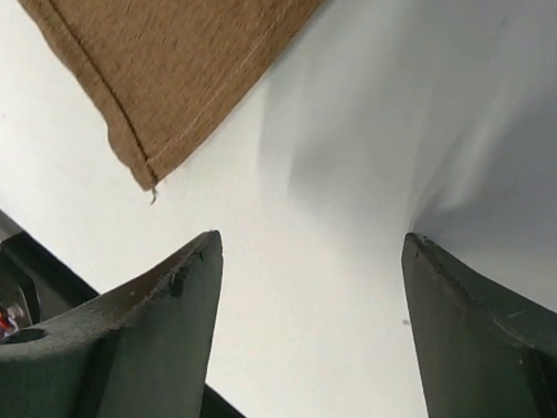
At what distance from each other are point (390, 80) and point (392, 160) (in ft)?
0.074

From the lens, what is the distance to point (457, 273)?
105mm

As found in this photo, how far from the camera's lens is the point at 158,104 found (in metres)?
0.190

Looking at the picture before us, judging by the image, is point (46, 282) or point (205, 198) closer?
point (205, 198)

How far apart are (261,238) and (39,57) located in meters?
0.144

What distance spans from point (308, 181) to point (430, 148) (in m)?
0.047

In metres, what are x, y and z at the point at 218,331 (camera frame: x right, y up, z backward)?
(-0.029, -0.060, -0.252)

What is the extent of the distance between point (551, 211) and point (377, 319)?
75mm

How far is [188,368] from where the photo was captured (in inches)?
4.46

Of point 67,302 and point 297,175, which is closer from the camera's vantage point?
point 297,175

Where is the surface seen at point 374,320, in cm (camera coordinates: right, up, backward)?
(3.3, -3.9, -17.4)

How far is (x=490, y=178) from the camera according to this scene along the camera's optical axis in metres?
0.122

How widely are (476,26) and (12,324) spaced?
470 mm

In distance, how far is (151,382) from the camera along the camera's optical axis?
0.290 feet

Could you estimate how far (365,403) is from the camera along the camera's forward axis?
0.655ft

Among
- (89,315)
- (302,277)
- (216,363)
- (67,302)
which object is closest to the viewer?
(89,315)

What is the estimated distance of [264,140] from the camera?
0.552ft

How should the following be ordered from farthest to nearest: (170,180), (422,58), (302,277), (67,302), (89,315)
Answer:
(67,302), (170,180), (302,277), (422,58), (89,315)

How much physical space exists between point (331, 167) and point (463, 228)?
0.044 meters

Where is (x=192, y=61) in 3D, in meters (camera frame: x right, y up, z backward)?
(-0.029, 0.049, -0.168)

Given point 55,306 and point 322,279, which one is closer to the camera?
point 322,279

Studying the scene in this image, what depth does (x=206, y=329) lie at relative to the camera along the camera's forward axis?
13.0 centimetres

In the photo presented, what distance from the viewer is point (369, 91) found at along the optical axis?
0.133 m
